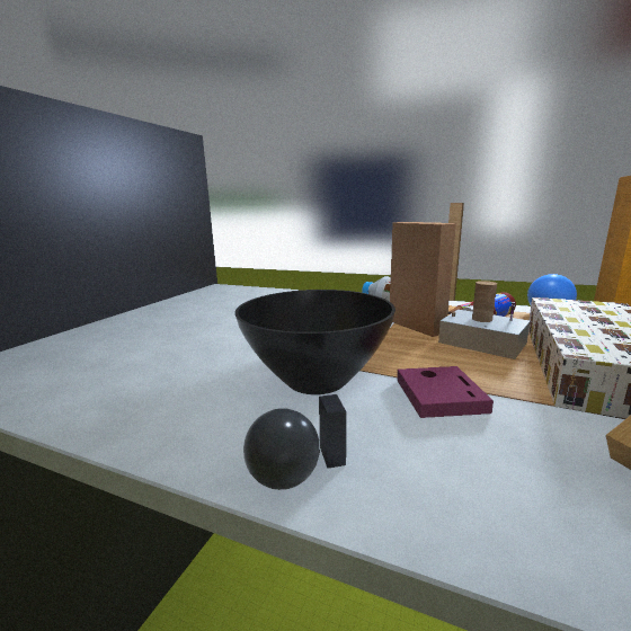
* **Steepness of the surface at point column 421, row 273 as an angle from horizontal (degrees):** 90
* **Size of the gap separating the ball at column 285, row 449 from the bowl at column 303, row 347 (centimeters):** 6.3
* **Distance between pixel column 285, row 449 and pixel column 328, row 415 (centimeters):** 4.5
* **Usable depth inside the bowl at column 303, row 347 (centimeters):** 8.6
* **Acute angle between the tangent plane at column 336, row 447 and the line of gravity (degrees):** 0
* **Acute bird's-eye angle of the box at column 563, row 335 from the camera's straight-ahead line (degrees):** 24
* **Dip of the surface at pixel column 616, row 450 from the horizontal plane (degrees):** 63
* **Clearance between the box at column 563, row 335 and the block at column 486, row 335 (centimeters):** 0.7
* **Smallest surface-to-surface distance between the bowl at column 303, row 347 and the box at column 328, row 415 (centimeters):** 4.6
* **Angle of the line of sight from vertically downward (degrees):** 73
